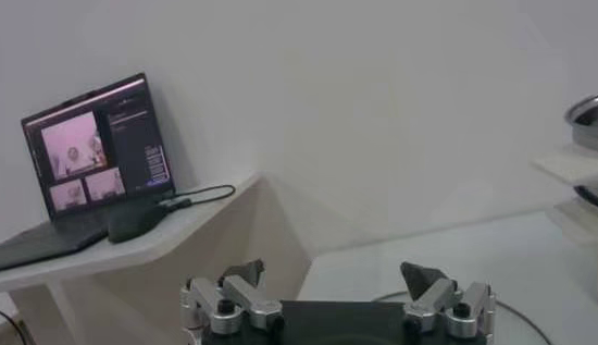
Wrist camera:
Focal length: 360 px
[INFO] est. distance the laptop at <101, 142> to pixel <54, 286>: 495 millimeters
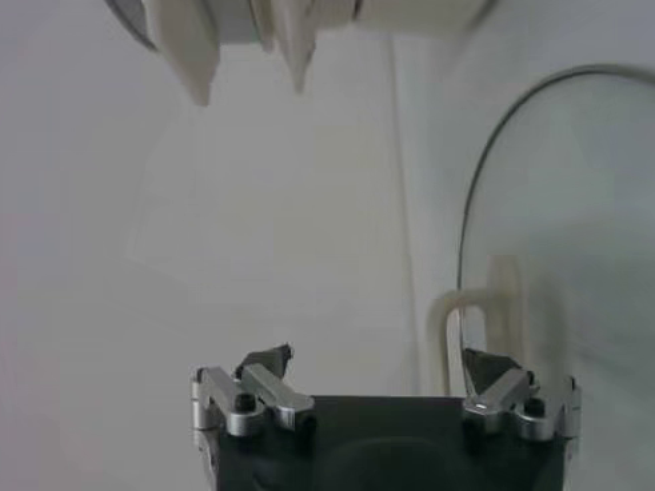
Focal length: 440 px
[INFO] est. distance pixel <640, 291> to the cover at <626, 267>: 11 millimeters
